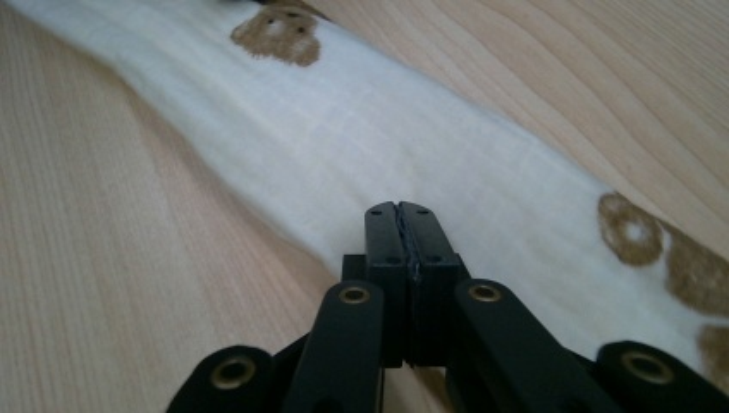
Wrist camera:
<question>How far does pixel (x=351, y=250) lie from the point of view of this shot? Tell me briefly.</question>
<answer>Roughly 9.6 cm.</answer>
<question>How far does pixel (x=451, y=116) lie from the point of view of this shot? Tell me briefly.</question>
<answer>Roughly 13.4 cm.</answer>
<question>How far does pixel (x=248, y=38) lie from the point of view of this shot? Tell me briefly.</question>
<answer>Roughly 15.1 cm.</answer>
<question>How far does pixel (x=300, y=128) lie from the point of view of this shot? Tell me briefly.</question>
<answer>Roughly 11.9 cm.</answer>
